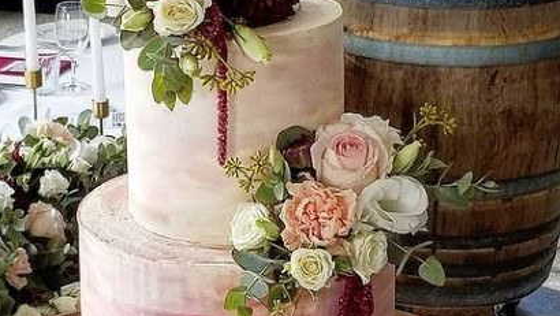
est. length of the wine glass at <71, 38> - 19 centimetres
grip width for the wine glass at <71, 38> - 6 centimetres
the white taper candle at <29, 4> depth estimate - 353 centimetres
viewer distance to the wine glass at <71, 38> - 435 centimetres
